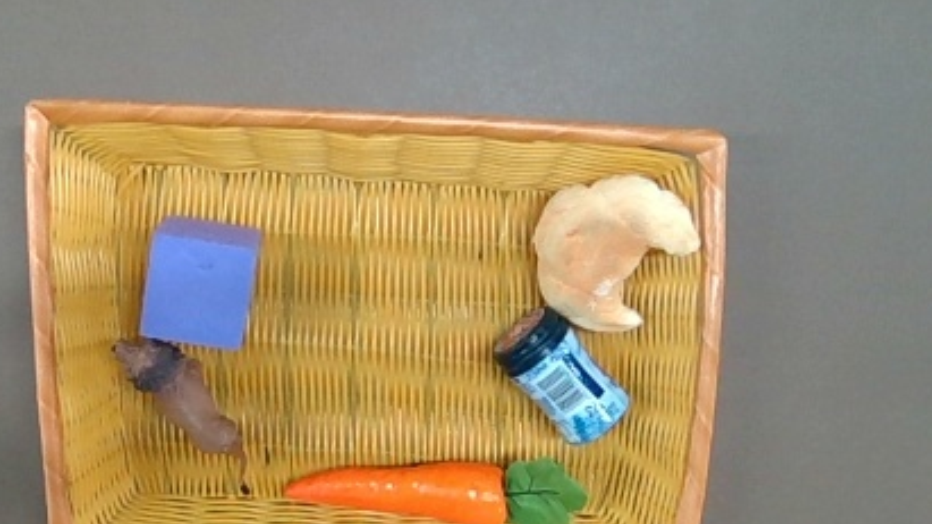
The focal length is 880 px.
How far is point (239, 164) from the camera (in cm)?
53.7
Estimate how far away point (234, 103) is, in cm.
54.8
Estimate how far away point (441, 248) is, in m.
0.56
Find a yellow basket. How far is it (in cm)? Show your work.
Pixel: (395, 218)
Edges: (37, 339), (716, 372)
Size in the image = √((716 − 37)² + (372 − 339)²) = 680 px
Physical size ≈ 39.5 cm
Depth = focal length × physical size / size in the image = 880 × 39.5 / 680 = 51.1 cm
